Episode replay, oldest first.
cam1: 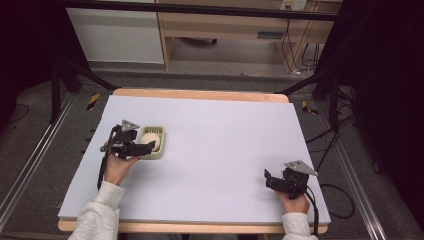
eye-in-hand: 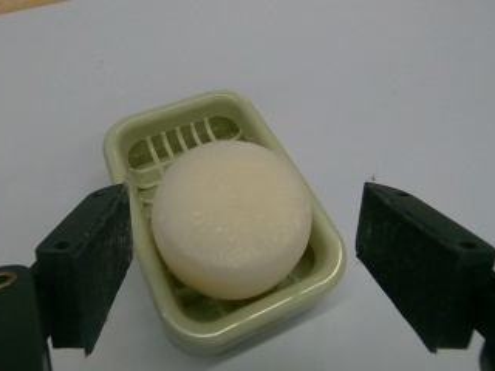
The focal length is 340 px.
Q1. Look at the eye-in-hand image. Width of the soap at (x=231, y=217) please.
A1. A grasp on the soap at (x=231, y=217) requires a jaw opening of about 2.6 inches.

